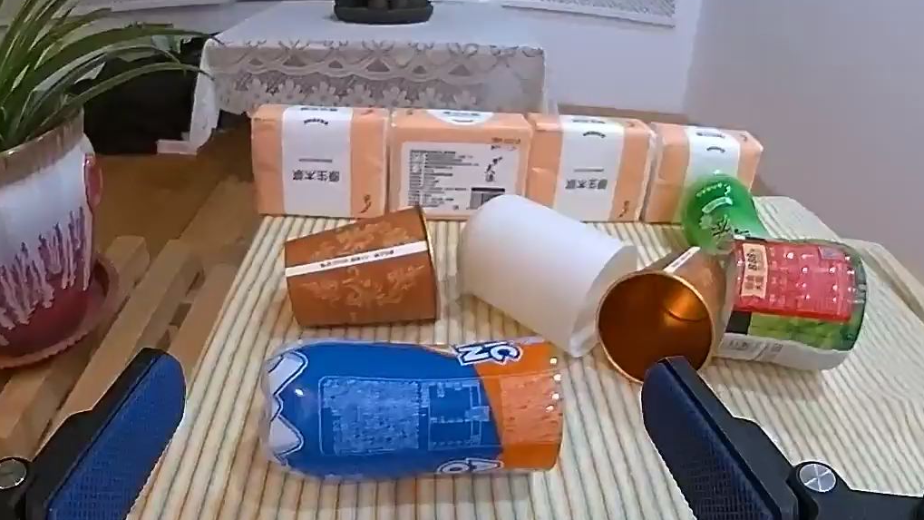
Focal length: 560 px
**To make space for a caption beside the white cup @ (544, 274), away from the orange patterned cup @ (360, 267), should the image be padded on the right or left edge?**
right

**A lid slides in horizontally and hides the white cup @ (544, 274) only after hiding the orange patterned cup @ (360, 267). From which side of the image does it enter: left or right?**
left

